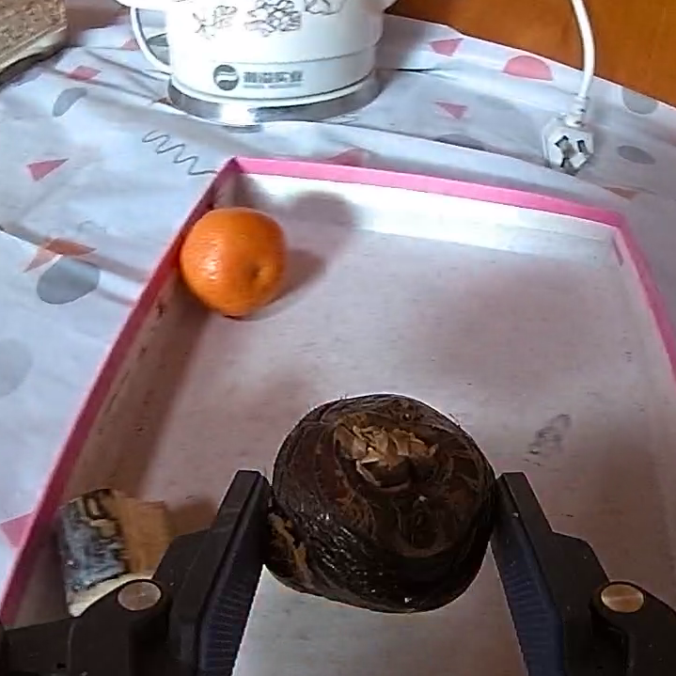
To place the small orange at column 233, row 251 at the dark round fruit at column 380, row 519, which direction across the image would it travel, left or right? Right.
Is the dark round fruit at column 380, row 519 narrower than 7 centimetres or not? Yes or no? Yes.
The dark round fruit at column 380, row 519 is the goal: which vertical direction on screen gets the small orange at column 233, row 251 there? Down.
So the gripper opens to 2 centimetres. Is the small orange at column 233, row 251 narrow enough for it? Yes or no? No.
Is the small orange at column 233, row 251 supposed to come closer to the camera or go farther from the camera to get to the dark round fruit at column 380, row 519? Closer.
